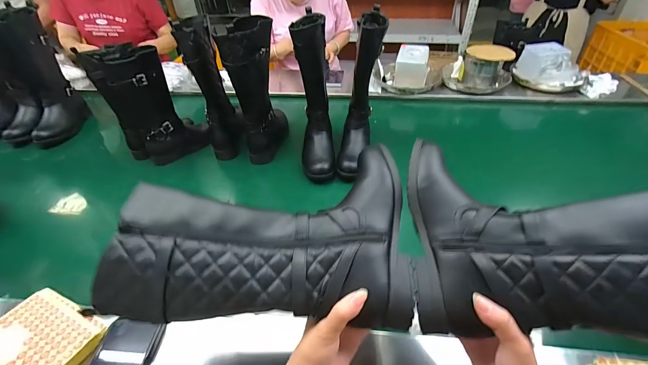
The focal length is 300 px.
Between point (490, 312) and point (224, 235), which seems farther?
point (224, 235)

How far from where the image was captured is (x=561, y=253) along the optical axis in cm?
30.0

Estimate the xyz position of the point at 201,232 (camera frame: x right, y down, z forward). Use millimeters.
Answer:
(-141, 59, 354)

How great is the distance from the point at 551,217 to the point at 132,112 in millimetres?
895

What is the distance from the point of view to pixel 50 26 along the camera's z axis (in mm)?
1380

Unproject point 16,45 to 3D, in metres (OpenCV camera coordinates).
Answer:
(-0.871, -0.390, 0.872)

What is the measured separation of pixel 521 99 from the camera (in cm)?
107.3

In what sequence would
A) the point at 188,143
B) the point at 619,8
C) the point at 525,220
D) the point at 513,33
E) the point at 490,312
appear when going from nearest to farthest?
the point at 490,312, the point at 525,220, the point at 188,143, the point at 513,33, the point at 619,8

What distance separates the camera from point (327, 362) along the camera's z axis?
0.32 meters

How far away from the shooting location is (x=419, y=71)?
1.06 meters

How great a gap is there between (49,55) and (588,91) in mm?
1780

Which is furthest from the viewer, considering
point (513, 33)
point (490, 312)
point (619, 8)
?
point (619, 8)

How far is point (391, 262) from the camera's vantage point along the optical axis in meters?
0.34

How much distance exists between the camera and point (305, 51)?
67.4cm

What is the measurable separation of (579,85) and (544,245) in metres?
1.09

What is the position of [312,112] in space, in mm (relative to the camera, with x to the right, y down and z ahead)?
(-28, -178, 772)

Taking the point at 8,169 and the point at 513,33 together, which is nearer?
the point at 8,169

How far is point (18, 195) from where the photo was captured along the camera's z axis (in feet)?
3.14

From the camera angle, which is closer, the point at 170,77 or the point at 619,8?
the point at 170,77

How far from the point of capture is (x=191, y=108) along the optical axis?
127.6 cm

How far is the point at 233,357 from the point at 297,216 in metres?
0.34

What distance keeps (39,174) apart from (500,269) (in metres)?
1.29

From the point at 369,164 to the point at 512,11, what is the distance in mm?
2289
